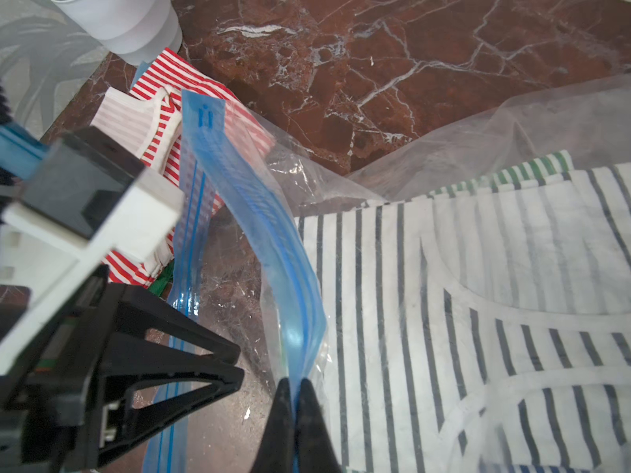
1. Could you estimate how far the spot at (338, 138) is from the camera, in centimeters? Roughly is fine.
31 centimeters.
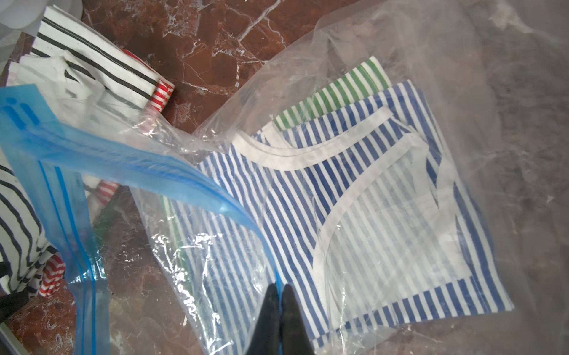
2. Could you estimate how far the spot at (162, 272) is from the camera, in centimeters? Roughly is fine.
25 centimeters.
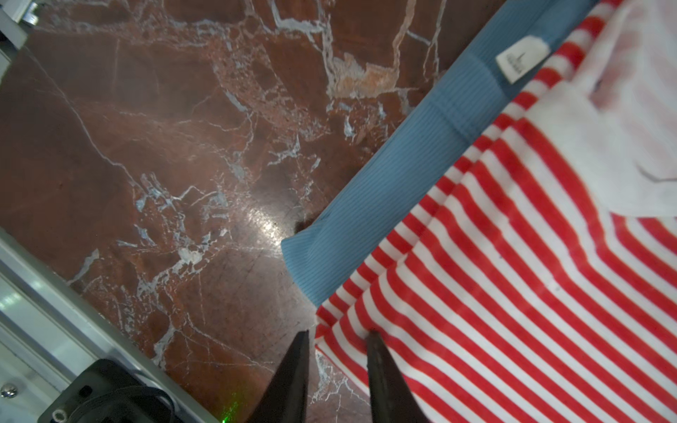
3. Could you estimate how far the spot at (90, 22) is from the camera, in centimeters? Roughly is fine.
12 centimeters.
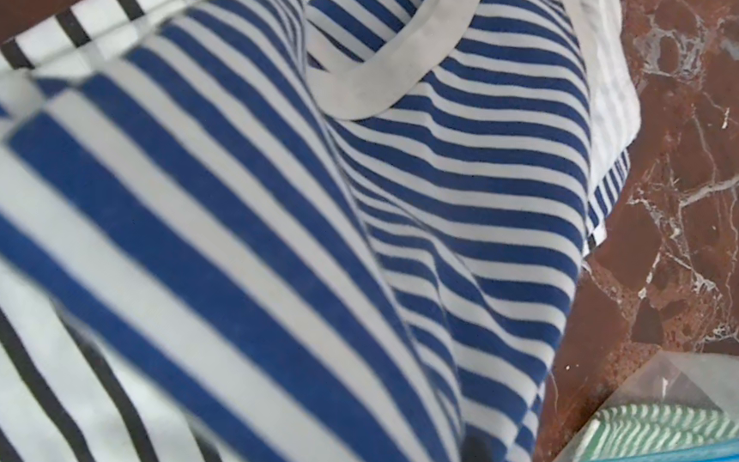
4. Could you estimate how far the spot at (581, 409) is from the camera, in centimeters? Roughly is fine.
35 centimeters.
